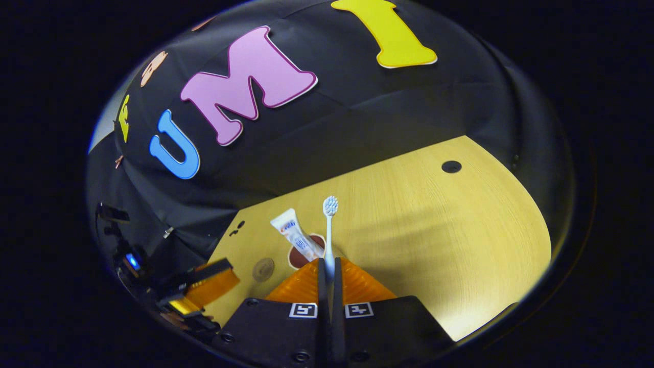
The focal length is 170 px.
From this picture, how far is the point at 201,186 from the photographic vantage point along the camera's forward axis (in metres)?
0.597

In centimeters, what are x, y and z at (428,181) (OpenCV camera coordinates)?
(23.4, -1.9, 32.9)

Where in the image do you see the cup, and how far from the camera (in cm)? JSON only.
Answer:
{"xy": [296, 258], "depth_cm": 25.1}

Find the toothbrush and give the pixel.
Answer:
(330, 225)

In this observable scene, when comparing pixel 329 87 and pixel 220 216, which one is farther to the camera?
pixel 220 216

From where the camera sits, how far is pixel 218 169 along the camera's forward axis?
0.520 meters

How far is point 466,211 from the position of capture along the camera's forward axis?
0.718ft

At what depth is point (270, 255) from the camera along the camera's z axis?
0.409 meters

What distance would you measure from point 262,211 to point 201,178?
12.95 inches

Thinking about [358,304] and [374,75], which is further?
[374,75]

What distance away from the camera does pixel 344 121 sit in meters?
0.385

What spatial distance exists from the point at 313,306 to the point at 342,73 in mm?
425

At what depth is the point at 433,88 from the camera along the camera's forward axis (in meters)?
0.273

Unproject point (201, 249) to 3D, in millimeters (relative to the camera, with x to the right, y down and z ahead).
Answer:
(-824, 449, 762)

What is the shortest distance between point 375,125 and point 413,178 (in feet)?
0.592

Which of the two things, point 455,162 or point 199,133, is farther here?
point 199,133

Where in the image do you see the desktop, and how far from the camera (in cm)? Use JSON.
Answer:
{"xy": [434, 230], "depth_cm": 23.6}

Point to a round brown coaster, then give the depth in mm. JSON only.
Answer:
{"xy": [263, 269], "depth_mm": 374}

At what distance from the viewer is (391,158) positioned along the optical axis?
47.6 cm

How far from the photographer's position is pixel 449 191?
0.274 m

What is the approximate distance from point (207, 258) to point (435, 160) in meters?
1.324
